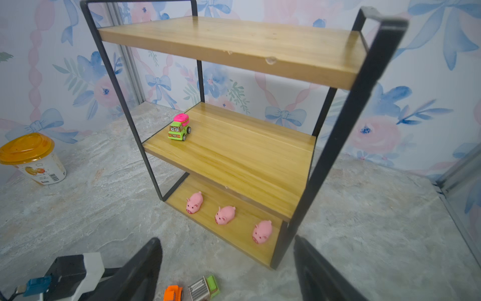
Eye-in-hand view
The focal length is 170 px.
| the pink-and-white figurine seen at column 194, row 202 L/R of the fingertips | left |
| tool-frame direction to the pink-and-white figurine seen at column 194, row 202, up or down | down |
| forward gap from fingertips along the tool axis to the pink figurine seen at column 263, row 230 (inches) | 7.0 |
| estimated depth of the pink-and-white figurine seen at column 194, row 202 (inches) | 15.3 |
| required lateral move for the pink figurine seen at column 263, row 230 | right |
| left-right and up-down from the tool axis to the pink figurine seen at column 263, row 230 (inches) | right: 3.0, down: 8.1 |
